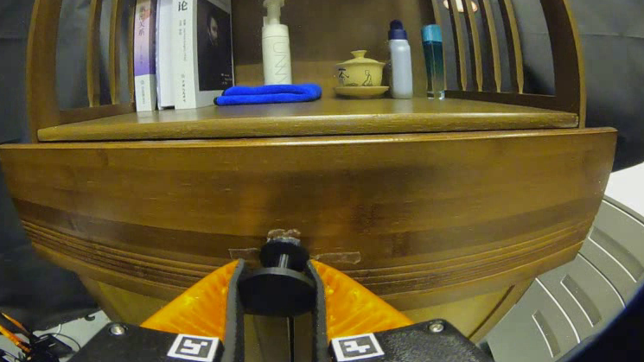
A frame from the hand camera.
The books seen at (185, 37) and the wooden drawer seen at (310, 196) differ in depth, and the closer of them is the wooden drawer.
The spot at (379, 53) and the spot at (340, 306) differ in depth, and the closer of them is the spot at (340, 306).
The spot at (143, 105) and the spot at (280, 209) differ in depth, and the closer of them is the spot at (280, 209).
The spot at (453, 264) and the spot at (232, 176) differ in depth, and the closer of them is the spot at (232, 176).
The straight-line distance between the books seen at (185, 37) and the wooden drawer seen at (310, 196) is 30.8 cm.
